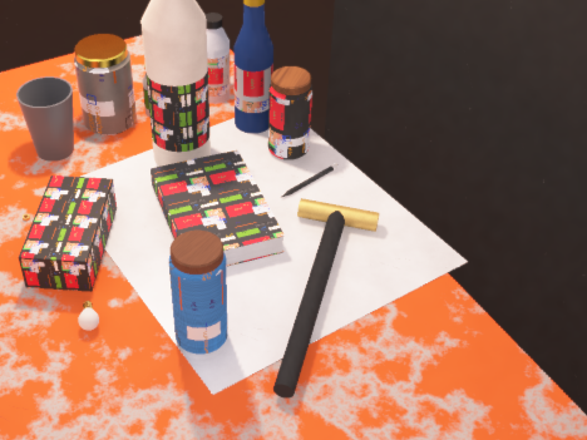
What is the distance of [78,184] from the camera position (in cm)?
115.7

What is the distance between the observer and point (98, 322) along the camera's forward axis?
103.8 centimetres

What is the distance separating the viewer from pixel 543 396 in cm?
100.1

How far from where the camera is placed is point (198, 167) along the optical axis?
1.233 metres

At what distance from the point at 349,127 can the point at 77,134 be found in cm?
72.7

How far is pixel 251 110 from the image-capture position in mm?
1320

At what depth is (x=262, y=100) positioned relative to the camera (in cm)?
131.2

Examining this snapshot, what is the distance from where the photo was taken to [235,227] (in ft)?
3.746

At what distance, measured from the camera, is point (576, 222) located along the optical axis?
53.56 inches

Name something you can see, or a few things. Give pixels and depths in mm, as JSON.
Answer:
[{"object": "jar", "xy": [290, 113], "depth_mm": 1237}, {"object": "hammer", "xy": [316, 283], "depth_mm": 1080}, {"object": "box", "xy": [69, 233], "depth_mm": 1085}, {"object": "bottle", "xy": [217, 59], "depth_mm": 1353}]

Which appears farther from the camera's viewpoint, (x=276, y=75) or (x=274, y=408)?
(x=276, y=75)

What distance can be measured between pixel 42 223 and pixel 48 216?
0.052 ft

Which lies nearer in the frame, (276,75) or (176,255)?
(176,255)

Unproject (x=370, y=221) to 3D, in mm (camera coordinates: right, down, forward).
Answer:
(104, 2, 1176)

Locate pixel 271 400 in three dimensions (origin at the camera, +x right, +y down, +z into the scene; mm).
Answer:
(-26, 207, 979)

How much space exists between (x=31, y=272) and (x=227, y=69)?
0.496m

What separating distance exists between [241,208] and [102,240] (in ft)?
0.636
